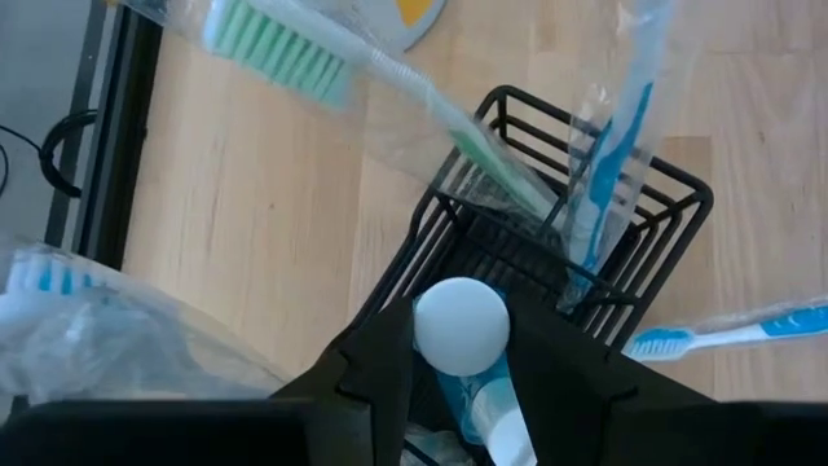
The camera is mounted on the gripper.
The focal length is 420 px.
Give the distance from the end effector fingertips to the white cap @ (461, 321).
0.018 meters.

